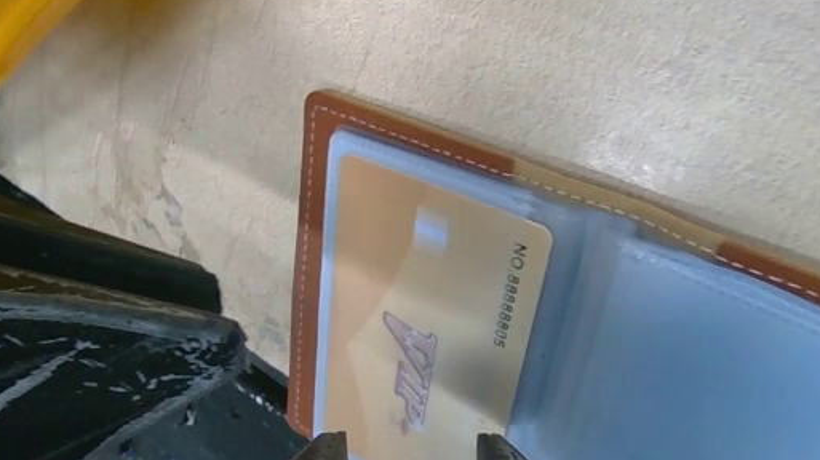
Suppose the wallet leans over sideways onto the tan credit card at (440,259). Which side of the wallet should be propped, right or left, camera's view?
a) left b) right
a)
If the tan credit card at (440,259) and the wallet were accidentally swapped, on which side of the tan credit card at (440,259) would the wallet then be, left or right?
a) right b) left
b)
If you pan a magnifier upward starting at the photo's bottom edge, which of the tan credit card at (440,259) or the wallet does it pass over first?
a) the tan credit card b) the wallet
b)
